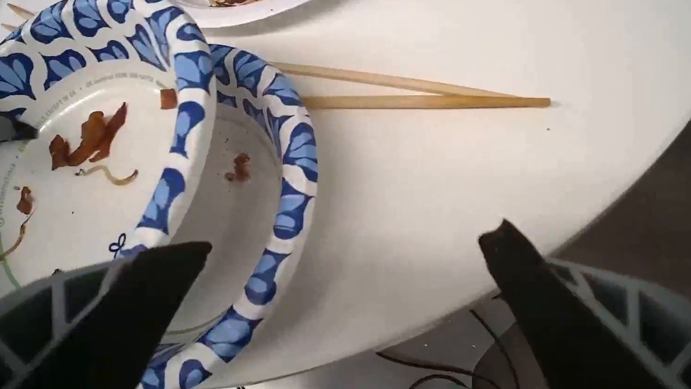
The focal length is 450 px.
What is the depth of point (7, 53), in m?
0.22
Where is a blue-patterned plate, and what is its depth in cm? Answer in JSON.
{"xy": [254, 221], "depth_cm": 23.4}
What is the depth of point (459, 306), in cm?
18.5
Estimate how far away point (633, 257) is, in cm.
76.8
